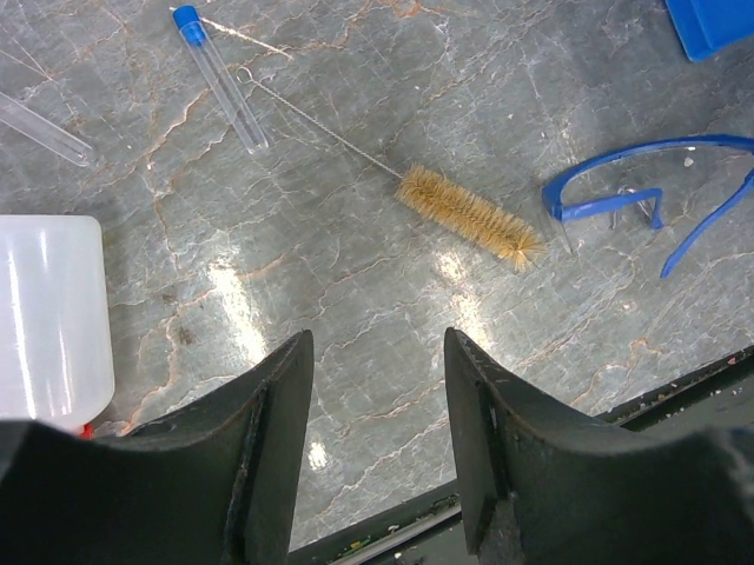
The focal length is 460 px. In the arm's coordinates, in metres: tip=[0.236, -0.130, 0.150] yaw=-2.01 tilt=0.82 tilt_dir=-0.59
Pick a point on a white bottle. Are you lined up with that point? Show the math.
White bottle: pixel (55, 352)
Going straight down, the gripper lands at: (343, 298)
Gap right in the picture ~ -0.145 m
Gap up in the picture ~ -0.021 m
Picture right, in the arm's axes = (cos(yaw), sin(yaw)) = (cos(-2.01), sin(-2.01)) = (-0.425, -0.905)
Picture up, in the arm's axes = (-sin(yaw), cos(yaw)) = (0.905, -0.425)
Move = gap right * picture right + gap up * picture up = -0.145 * (-0.425, -0.905) + (-0.021) * (0.905, -0.425) = (0.043, 0.140) m
New position = tip + move = (0.236, -0.130) + (0.043, 0.140) = (0.279, 0.010) m
Length of the move = sqrt(0.043**2 + 0.140**2) = 0.146 m
Lined up (within 0.02 m)? 0.146 >= 0.02, so no
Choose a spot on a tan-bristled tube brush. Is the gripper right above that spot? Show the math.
Tan-bristled tube brush: pixel (432, 194)
Going straight down, the gripper lands at: (343, 298)
Gap right in the picture ~ 0.052 m
Gap up in the picture ~ 0.062 m
Picture right, in the arm's axes = (cos(yaw), sin(yaw)) = (cos(-2.01), sin(-2.01)) = (-0.425, -0.905)
Picture up, in the arm's axes = (-sin(yaw), cos(yaw)) = (0.905, -0.425)
Move = gap right * picture right + gap up * picture up = 0.052 * (-0.425, -0.905) + 0.062 * (0.905, -0.425) = (0.034, -0.073) m
New position = tip + move = (0.236, -0.130) + (0.034, -0.073) = (0.270, -0.203) m
Length of the move = sqrt(0.034**2 + (-0.073)**2) = 0.081 m
Lined up (within 0.02 m)? 0.081 >= 0.02, so no
